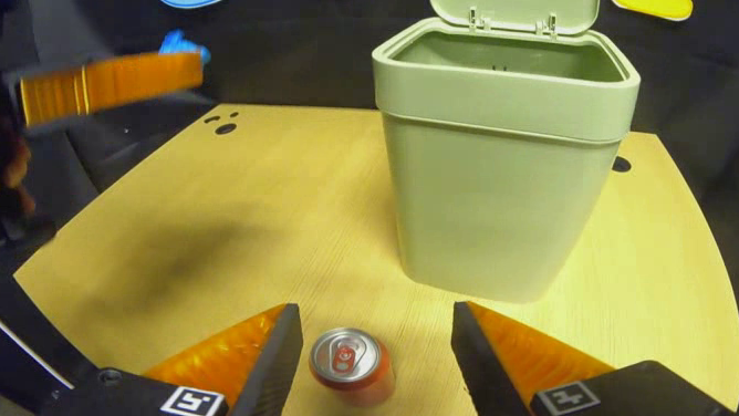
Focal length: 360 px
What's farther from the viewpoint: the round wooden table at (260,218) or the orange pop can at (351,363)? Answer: the round wooden table
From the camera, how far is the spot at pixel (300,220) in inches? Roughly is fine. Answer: 20 in
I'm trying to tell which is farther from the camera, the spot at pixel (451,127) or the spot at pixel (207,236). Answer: the spot at pixel (207,236)
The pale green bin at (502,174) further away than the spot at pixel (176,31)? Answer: no
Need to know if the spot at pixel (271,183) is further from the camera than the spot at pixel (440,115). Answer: yes
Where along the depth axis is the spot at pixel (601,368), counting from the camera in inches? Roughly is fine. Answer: 3 in
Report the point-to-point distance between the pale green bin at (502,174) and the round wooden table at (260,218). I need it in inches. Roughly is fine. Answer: 15 in
